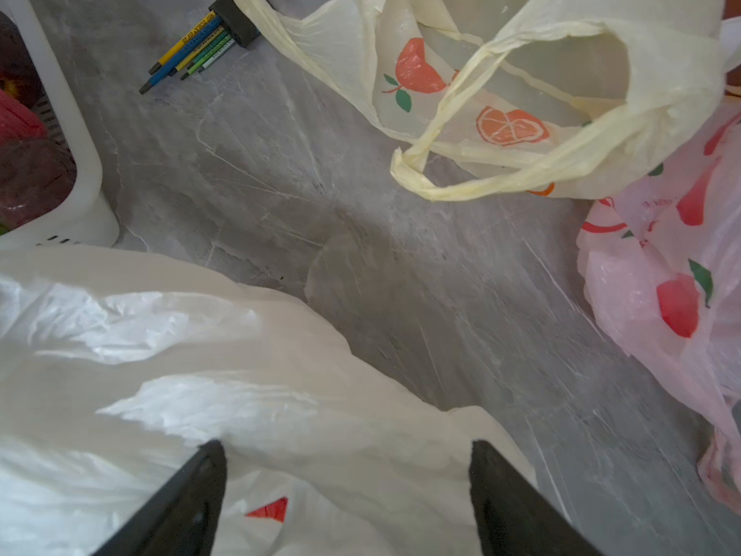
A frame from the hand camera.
Prompt: To reach the white bag at pixel (647, 43), which way would the white slotted plastic basket at pixel (69, 216) need to slide across the image, right or left?
Response: Right

Prompt: Ignoring left and right, is the white slotted plastic basket at pixel (69, 216) up or down from the white bag at pixel (647, 43) in the picture?
Response: Down

